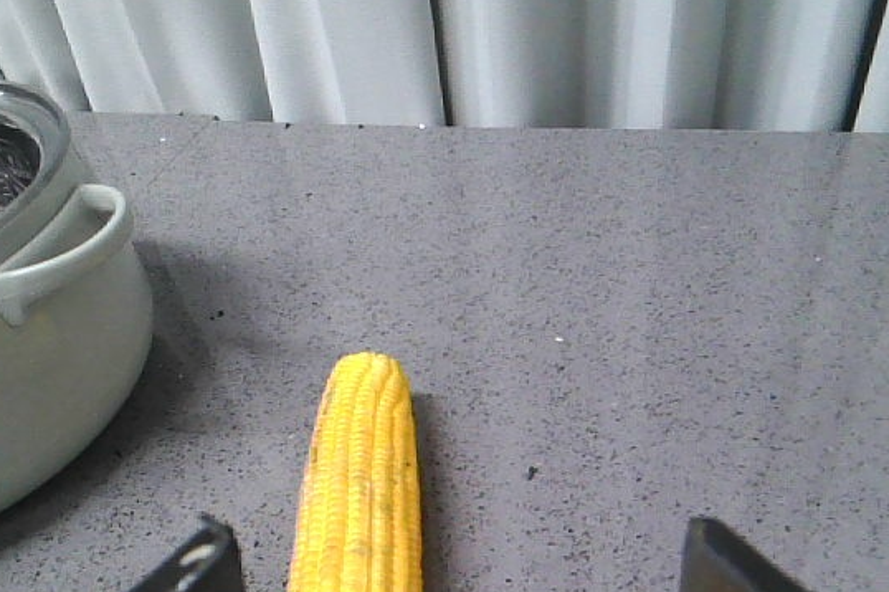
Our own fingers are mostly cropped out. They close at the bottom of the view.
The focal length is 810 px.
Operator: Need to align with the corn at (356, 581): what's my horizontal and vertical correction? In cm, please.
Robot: 3.5 cm left, 10.4 cm down.
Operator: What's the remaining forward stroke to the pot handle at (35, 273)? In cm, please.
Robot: 21.2 cm.
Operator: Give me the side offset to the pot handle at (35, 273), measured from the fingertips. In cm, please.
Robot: 16.2 cm left.
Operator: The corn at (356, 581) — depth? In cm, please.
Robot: 28.7 cm.
